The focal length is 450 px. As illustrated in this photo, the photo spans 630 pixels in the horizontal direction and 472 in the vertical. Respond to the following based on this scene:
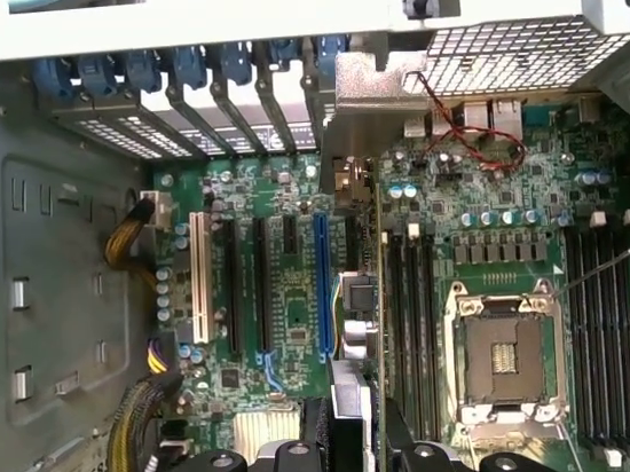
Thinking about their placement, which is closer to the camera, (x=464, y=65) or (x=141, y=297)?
(x=464, y=65)

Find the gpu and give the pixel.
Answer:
(349, 380)

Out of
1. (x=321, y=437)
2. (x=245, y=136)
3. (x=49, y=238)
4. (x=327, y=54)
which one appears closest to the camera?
(x=321, y=437)

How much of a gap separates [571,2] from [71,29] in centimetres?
17.5

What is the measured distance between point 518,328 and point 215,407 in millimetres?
207

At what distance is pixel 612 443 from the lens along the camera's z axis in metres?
0.28

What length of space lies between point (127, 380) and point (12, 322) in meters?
0.11

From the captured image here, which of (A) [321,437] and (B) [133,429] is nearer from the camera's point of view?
(A) [321,437]

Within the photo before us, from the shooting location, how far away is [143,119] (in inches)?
8.82

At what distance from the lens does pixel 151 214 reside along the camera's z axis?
26.6 cm

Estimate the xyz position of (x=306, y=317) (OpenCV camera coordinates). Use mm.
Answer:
(-6, 55, 304)

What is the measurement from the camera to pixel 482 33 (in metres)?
0.17

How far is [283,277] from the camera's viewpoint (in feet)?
1.00

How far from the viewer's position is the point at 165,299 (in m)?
0.30

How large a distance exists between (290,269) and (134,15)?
0.18 metres

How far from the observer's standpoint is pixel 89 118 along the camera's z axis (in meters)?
0.21

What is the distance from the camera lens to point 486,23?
6.10 inches

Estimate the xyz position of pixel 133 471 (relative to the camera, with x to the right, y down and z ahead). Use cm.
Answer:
(-9.1, 11.9, 22.3)
